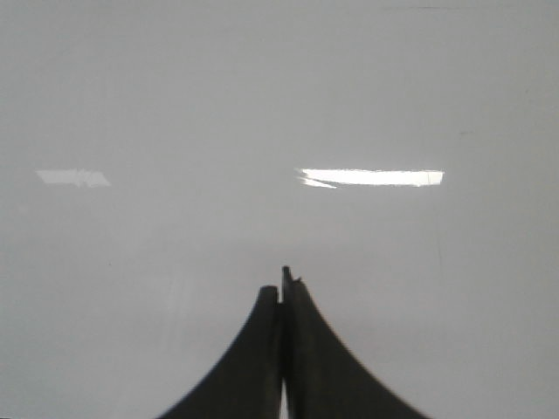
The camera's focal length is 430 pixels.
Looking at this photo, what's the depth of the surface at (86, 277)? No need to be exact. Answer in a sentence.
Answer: The surface at (86, 277) lies at roughly 37 centimeters from the camera.
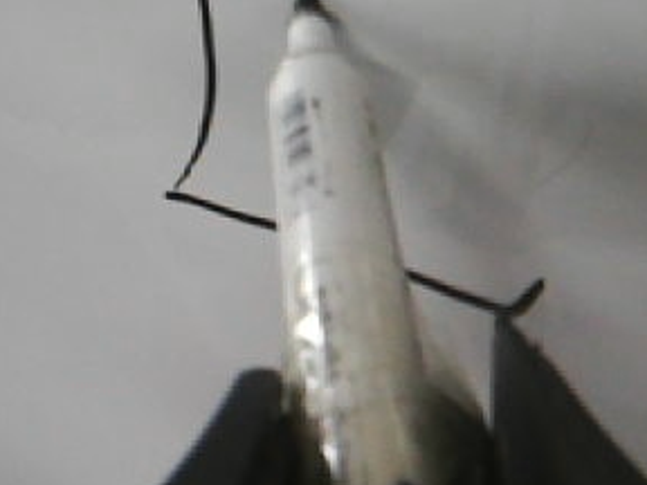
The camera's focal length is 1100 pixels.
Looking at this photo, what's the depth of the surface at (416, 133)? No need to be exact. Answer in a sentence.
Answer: The surface at (416, 133) lies at roughly 18 centimeters from the camera.
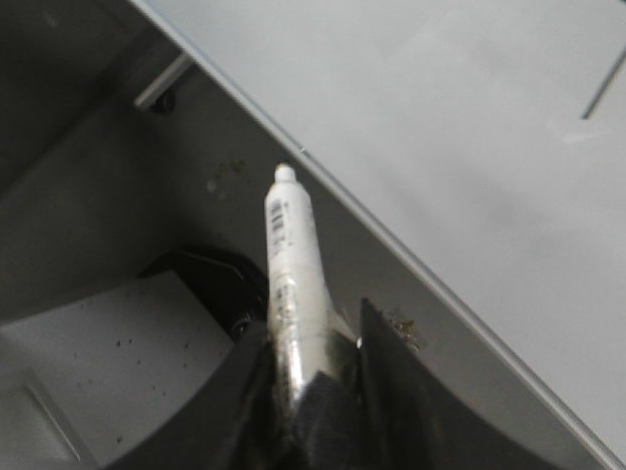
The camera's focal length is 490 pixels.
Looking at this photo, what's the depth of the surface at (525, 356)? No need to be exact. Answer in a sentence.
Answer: The surface at (525, 356) lies at roughly 36 centimeters from the camera.
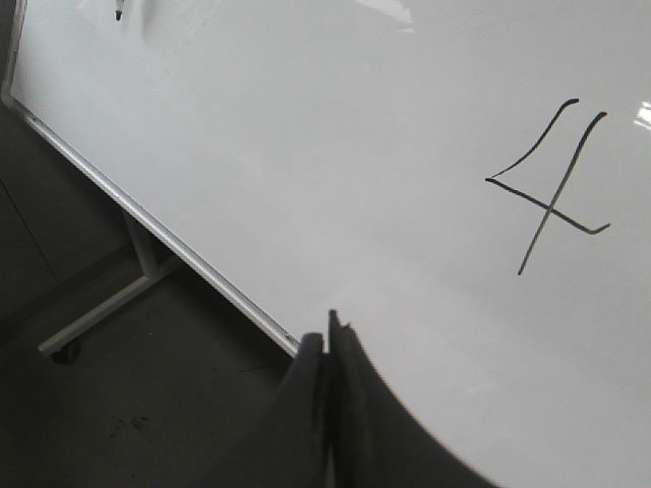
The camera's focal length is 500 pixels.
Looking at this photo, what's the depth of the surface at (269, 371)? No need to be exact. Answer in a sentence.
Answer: The surface at (269, 371) lies at roughly 125 centimeters from the camera.
